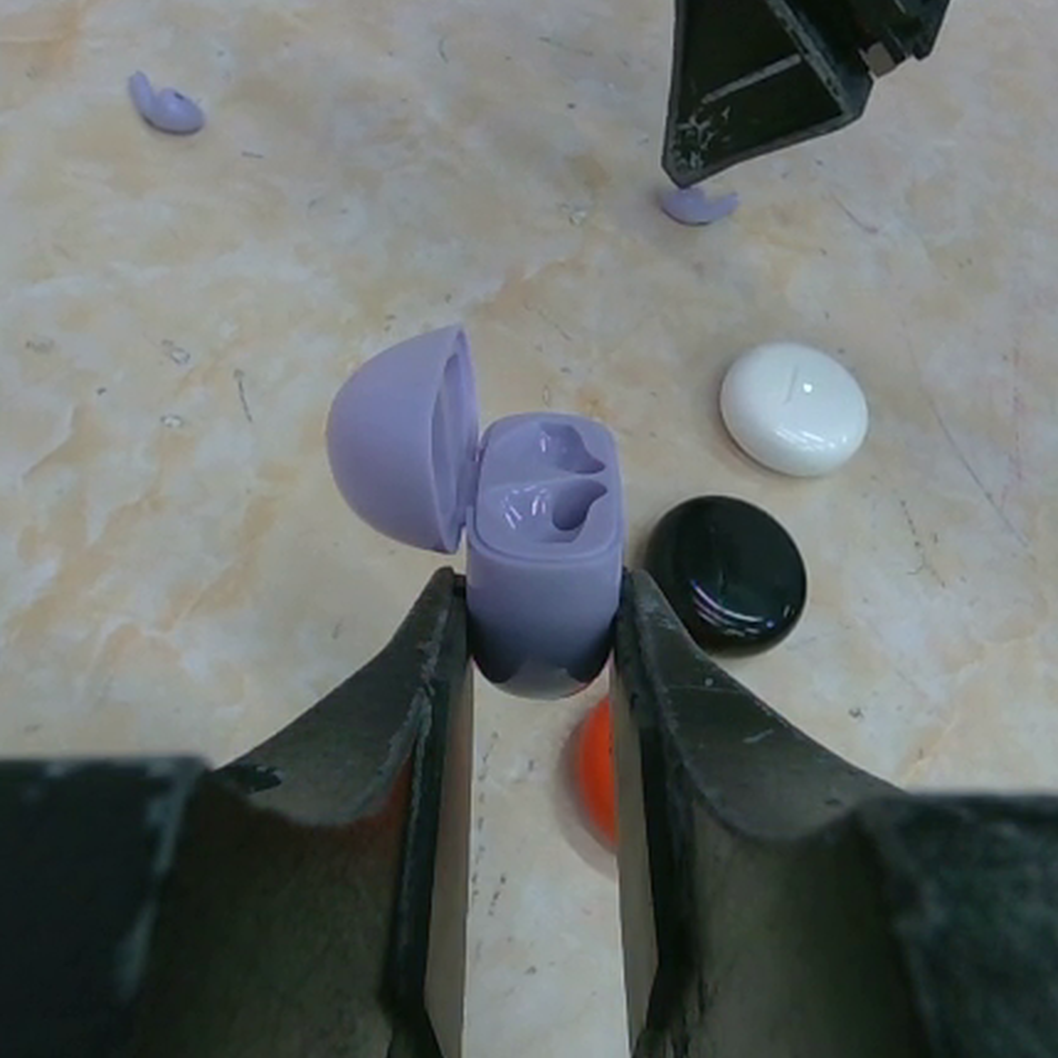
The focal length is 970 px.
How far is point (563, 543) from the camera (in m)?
0.12
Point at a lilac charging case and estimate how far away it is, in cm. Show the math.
Pixel: (526, 489)
Endpoints: (385, 351), (610, 632)
Apparent size = sqrt((610 - 385)**2 + (632 - 351)**2) = 360 px
True size ~ 4.6 cm
Depth = focal length * true size / apparent size = 970 * 4.6 / 360 = 12.4 cm
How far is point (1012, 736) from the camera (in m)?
0.29
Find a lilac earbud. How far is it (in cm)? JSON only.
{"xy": [166, 112], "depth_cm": 33.5}
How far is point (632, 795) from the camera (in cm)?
10.9
